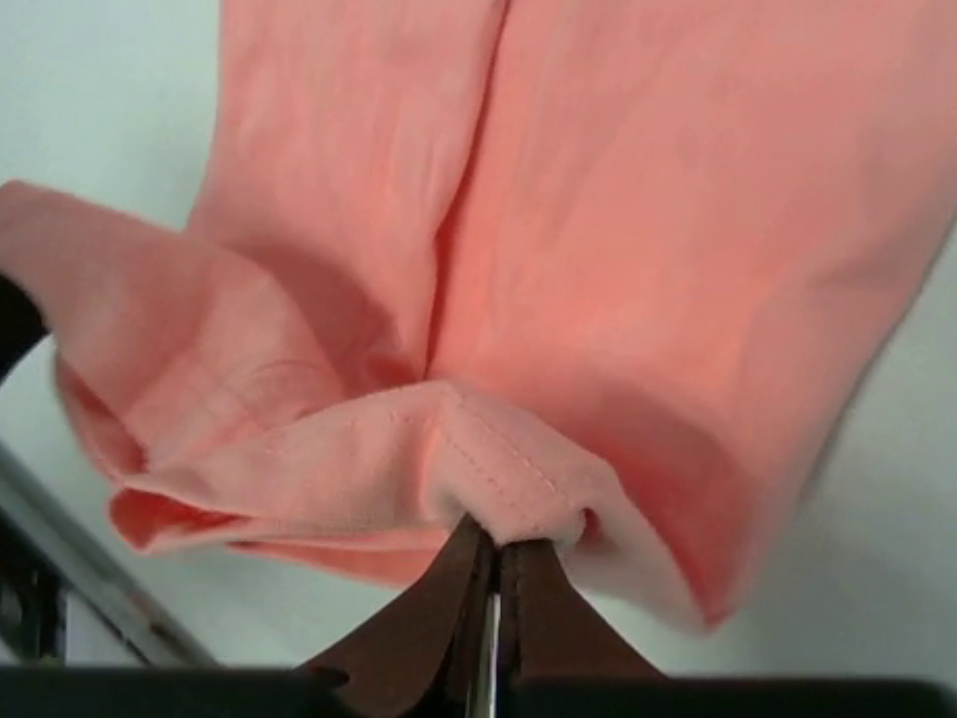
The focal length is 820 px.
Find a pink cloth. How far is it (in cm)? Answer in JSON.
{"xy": [569, 218], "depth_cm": 21.4}
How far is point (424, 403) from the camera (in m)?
0.150
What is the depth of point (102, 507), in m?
0.394
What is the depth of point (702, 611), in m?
0.219
